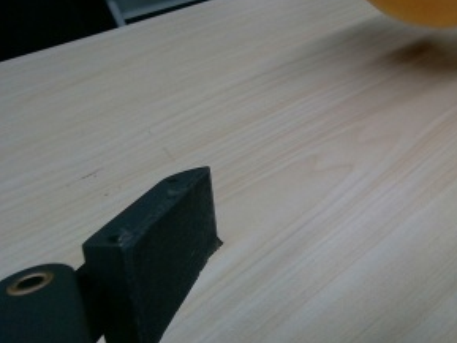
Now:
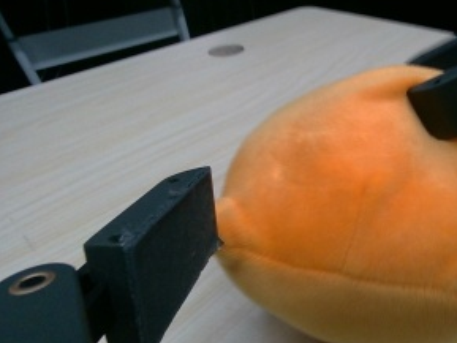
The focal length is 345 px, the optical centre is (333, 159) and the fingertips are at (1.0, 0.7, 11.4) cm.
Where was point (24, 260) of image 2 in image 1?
[164, 169]
